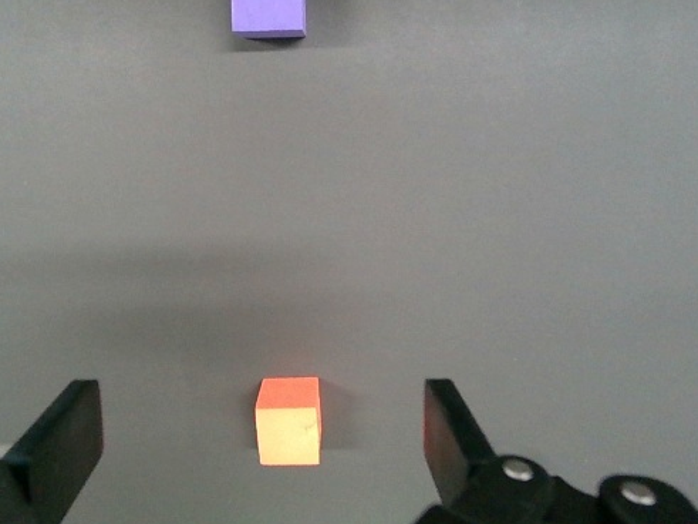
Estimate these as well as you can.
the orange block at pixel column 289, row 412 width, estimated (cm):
6
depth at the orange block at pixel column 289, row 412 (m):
0.54
